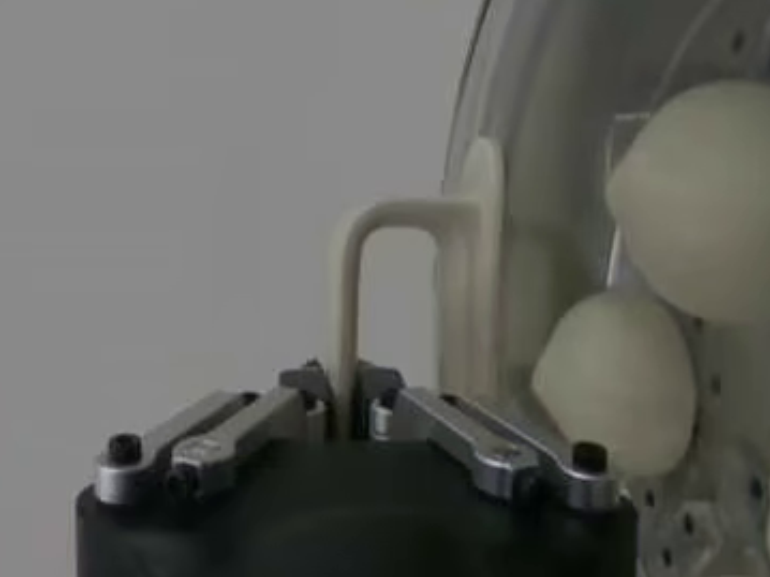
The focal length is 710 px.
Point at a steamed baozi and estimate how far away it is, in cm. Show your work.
Location: (728, 198)
Endpoints: (723, 80), (723, 322)
Span in the image = 322 - 80 = 242 px
Real span ≈ 7.7 cm
Depth = focal length * real span / span in the image = 710 * 7.7 / 242 = 22.6 cm
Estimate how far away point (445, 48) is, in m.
0.56
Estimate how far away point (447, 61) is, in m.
0.56
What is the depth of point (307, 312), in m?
0.55
